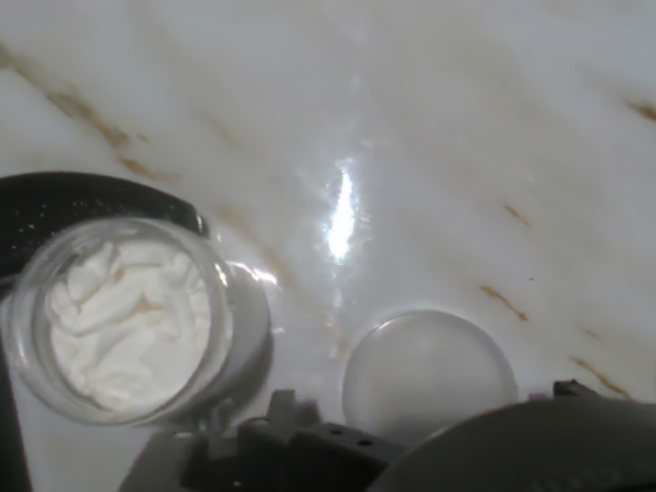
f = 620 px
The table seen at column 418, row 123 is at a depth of 25.7cm.
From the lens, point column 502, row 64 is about 25.8cm away.
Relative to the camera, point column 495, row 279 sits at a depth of 24.9cm.
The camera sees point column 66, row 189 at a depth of 24.7cm.
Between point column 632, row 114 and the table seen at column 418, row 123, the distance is 8.5cm.
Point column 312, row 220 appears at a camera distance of 25.5cm.
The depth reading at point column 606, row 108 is 25.3cm.
